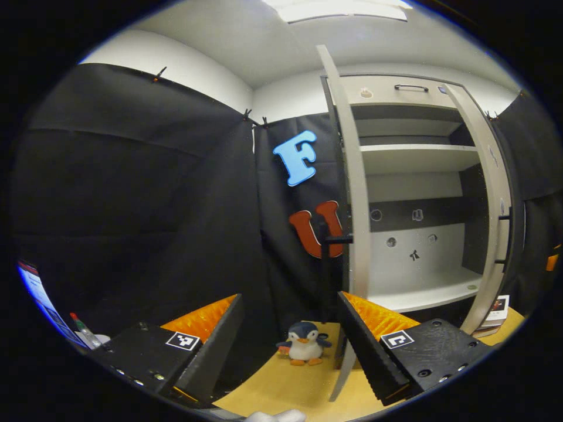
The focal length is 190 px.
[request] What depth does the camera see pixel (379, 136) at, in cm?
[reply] 58.2 centimetres
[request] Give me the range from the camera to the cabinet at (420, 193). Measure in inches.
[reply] 21.4 inches
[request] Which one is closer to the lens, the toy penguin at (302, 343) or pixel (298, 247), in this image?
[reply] The toy penguin at (302, 343)
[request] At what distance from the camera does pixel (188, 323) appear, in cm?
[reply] 8.9 centimetres
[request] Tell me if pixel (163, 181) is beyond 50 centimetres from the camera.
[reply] Yep
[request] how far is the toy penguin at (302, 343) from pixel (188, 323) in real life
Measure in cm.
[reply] 64.8 centimetres
